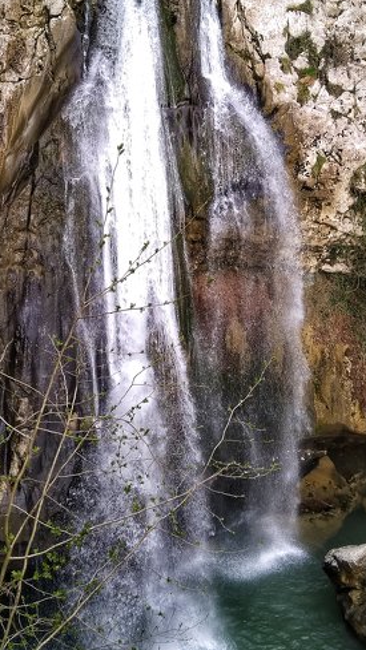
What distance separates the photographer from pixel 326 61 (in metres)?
10.8

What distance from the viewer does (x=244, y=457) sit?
10.6m

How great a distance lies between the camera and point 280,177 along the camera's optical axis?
414 inches

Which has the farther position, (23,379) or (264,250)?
(264,250)

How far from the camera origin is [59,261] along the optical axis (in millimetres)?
9170

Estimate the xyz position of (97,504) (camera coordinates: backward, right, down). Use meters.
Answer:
(-8.91, -1.16, 2.43)

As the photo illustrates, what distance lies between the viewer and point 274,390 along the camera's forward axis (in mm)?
10603

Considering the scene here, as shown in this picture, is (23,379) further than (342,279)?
No

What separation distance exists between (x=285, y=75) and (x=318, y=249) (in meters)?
2.92

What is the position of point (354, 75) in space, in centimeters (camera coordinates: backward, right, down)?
(-1078, 286, -417)

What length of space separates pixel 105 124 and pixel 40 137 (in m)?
1.00

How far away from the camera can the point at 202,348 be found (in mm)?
10161

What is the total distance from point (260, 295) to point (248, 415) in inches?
76.1

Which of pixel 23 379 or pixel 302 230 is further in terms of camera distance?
pixel 302 230

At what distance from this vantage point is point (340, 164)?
10.6 meters

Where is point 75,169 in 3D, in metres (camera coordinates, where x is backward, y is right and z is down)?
(-9.44, -1.58, -2.29)

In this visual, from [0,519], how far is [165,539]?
2.43 meters

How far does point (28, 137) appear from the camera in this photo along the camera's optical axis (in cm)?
966

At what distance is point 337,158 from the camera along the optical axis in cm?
1057

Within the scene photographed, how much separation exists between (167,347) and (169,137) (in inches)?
131

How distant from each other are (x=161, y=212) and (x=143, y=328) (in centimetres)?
181
